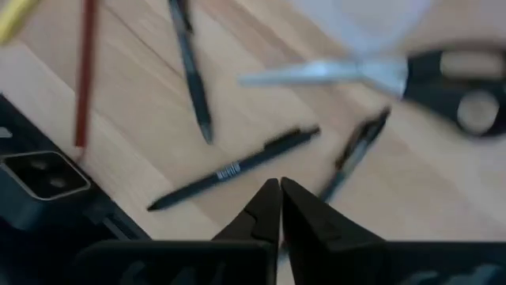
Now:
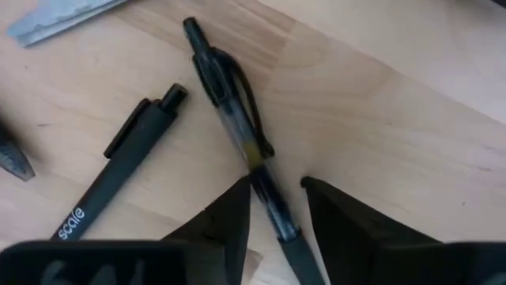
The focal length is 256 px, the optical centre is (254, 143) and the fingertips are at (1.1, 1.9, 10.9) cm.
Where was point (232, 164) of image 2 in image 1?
[320, 172]
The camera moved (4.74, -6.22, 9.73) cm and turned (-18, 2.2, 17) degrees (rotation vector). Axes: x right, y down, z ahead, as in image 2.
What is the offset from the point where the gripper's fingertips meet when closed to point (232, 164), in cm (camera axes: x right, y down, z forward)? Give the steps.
In image 1: (320, 172)
Lens distortion: small
Without the rotation = (320, 172) rotated by (18, -2.2, -17) degrees = (305, 72)
Shift in y = 72 - 164 = -92 px
Pixels from centre = 72 - 143 = -71 px
Depth = (focal length · move down - pixels from centre · move ahead) / shift = (256 · (-6.22) - (-71) · 9.73) / (-92) = (-1592.32 - (-690.83)) / (-92) = -901.49 / (-92) = 9.8 cm
Right of the camera = (x - centre x) · depth / focal length = (232 - 254) · 9.8 / 256 = -0.8 cm
Down from the camera = (y - centre y) · depth / focal length = (164 - 143) · 9.8 / 256 = 0.8 cm
Offset = (right, down, depth) - fingertips = (-0.8, 0.8, 9.8) - (1.1, 1.9, 10.9) = (-1.9, -1.1, -1.1) cm
Between the fingers? maybe
